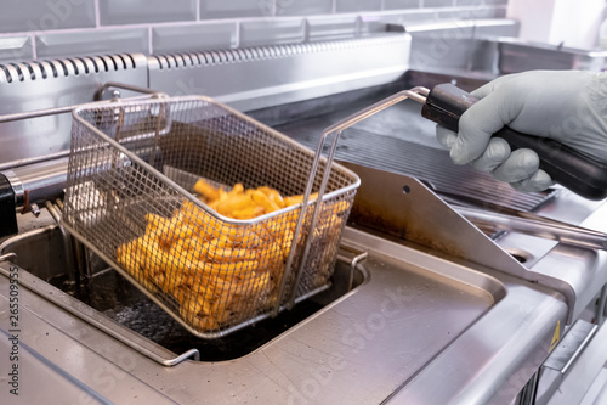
Operator: Please verify whether the lens is less than 40 cm from the metal basket handle @ (325, 176). Yes or no?
Robot: no
Operator: Tell me how far into the scene the wire mesh frying basket sits, measured from the camera. [centimeters] Round it.
Robot: around 94 cm
Operator: How much extra distance from the camera does the spot at (447, 292) have compared with the spot at (64, 344)? [centimeters] Round it.
Robot: around 16 cm
